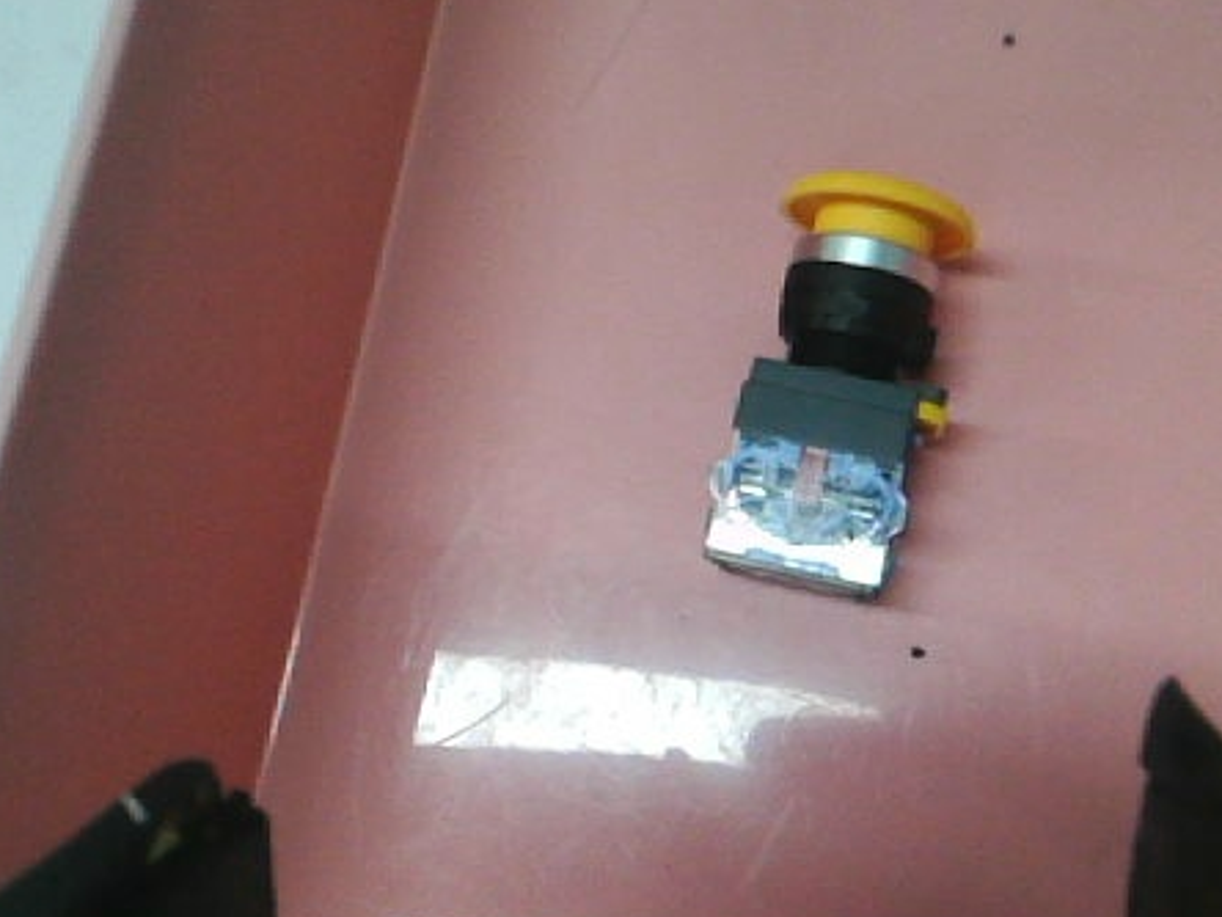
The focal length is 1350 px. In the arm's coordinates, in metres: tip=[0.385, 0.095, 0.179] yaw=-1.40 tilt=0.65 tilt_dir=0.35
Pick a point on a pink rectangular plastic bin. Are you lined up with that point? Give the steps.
Pink rectangular plastic bin: at (683, 863)
Going straight down, the gripper lands at: (804, 864)
Offset right in the picture ≈ -0.023 m
Offset up in the picture ≈ 0.001 m
Picture right, in the arm's axes = (cos(yaw), sin(yaw)) = (cos(-1.40), sin(-1.40)) = (0.170, -0.985)
Picture up, in the arm's axes = (-sin(yaw), cos(yaw)) = (0.985, 0.170)
Move = offset right × picture right + offset up × picture up = -0.023 × (0.170, -0.985) + 0.001 × (0.985, 0.170) = (-0.003, 0.023) m
Goal = tip + move = (0.385, 0.095) + (-0.003, 0.023) = (0.382, 0.118) m
Length of the move = √((-0.003)² + 0.023²) = 0.023 m
Lined up (within 0.02 m)? 0.023 ≥ 0.02, so no
